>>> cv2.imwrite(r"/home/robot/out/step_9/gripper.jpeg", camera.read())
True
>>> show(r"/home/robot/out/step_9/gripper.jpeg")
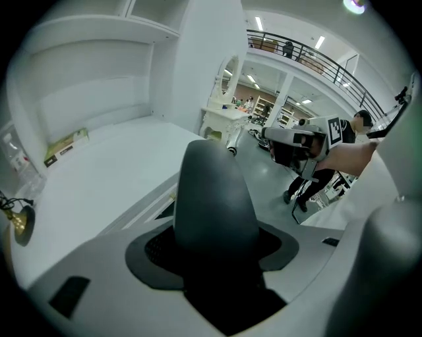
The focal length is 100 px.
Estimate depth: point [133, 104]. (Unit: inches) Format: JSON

{"value_in": 18.7}

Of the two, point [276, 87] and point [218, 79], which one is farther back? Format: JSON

{"value": "point [276, 87]"}

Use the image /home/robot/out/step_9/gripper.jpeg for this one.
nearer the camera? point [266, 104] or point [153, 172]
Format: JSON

{"value": "point [153, 172]"}

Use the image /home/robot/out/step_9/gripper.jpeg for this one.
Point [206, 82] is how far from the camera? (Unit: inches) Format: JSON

{"value_in": 35.2}

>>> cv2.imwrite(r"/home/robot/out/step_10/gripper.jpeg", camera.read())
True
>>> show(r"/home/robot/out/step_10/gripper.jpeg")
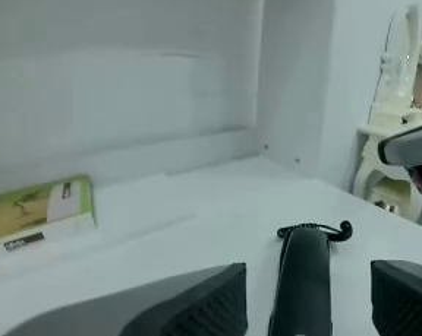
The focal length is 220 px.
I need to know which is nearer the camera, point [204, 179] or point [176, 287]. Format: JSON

{"value": "point [176, 287]"}

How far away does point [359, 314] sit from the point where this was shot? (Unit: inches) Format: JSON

{"value_in": 7.2}

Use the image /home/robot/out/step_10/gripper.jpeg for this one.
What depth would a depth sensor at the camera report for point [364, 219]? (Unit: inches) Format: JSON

{"value_in": 13.0}

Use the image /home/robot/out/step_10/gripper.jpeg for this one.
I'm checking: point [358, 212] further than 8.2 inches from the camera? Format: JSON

{"value": true}

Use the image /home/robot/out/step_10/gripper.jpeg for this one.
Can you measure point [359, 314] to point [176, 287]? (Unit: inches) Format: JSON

{"value_in": 9.2}

